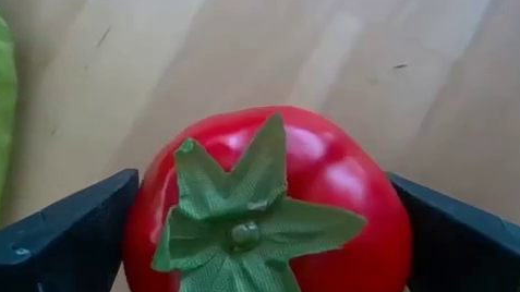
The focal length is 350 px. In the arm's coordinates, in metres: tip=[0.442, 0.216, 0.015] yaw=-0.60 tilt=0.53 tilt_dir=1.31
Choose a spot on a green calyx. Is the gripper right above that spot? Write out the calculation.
Green calyx: pixel (244, 227)
Going straight down, the gripper lands at: (257, 188)
Error right in the image ≈ 0.002 m
Error up in the image ≈ -0.007 m
Image right, in the arm's axes = (cos(yaw), sin(yaw)) = (cos(-0.60), sin(-0.60)) = (0.825, -0.565)
Image up, in the arm's axes = (-sin(yaw), cos(yaw)) = (0.565, 0.825)
Move = error right × image right + error up × image up = 0.002 × (0.825, -0.565) + (-0.007) × (0.565, 0.825) = (-0.002, -0.007) m
New position = tip + move = (0.442, 0.216) + (-0.002, -0.007) = (0.440, 0.209) m
Distance to move = √((-0.002)² + (-0.007)²) = 0.007 m
Lined up (within 0.02 m)? 0.007 < 0.02, so yes
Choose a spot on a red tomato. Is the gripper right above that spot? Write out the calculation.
Red tomato: pixel (267, 216)
Going straight down, the gripper lands at: (257, 188)
Error right in the image ≈ 0.007 m
Error up in the image ≈ -0.005 m
Image right, in the arm's axes = (cos(yaw), sin(yaw)) = (cos(-0.60), sin(-0.60)) = (0.825, -0.565)
Image up, in the arm's axes = (-sin(yaw), cos(yaw)) = (0.565, 0.825)
Move = error right × image right + error up × image up = 0.007 × (0.825, -0.565) + (-0.005) × (0.565, 0.825) = (0.003, -0.008) m
New position = tip + move = (0.442, 0.216) + (0.003, -0.008) = (0.445, 0.208) m
Distance to move = √(0.003² + (-0.008)²) = 0.009 m
Lined up (within 0.02 m)? 0.009 < 0.02, so yes
